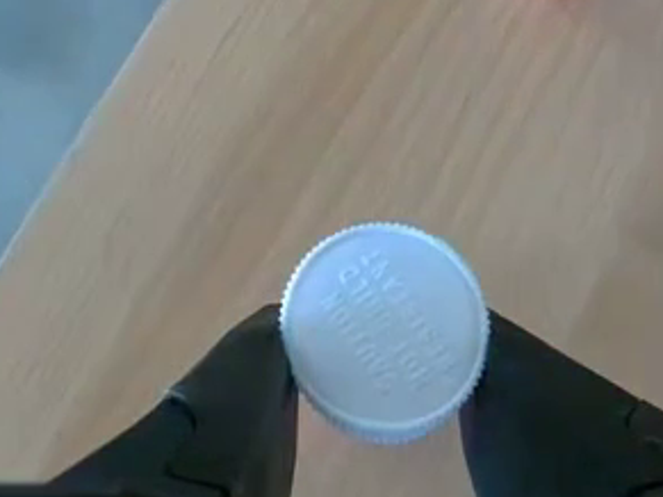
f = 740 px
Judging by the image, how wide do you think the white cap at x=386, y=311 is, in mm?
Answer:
26 millimeters
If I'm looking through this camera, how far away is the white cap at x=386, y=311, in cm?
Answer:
9 centimeters
